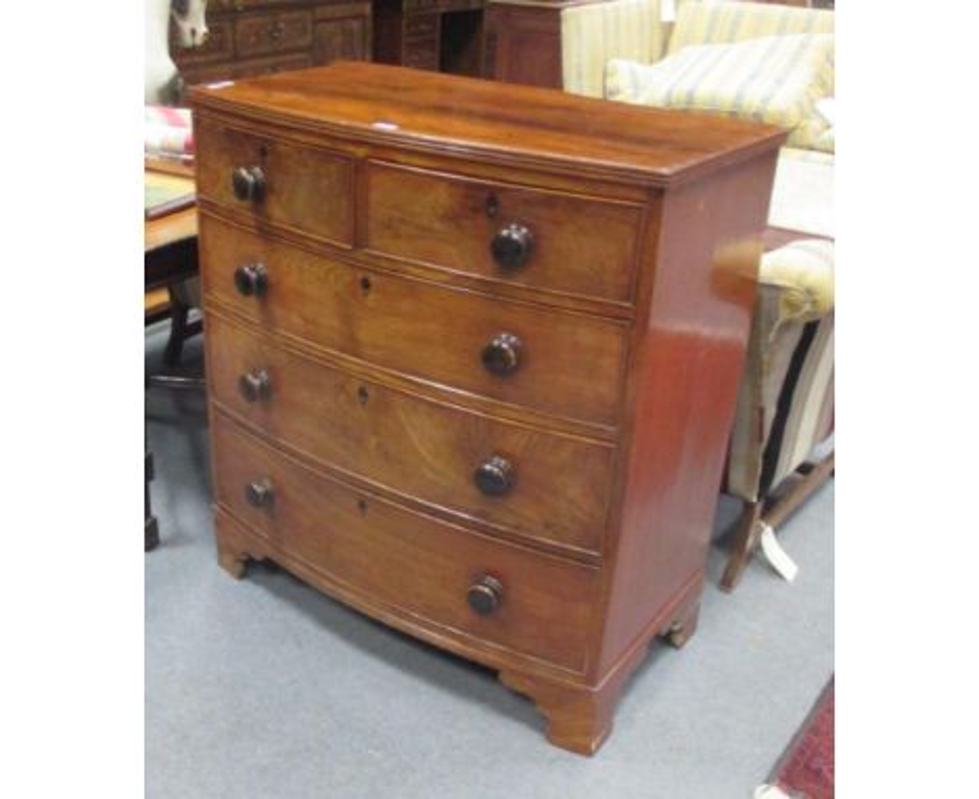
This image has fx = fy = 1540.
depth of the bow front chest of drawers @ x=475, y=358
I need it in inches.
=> 93.1
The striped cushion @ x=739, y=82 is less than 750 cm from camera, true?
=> yes
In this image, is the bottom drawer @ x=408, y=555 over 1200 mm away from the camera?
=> yes
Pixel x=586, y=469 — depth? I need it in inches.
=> 92.1
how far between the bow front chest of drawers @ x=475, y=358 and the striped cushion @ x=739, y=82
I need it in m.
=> 1.381
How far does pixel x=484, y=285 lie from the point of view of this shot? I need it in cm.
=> 231.3
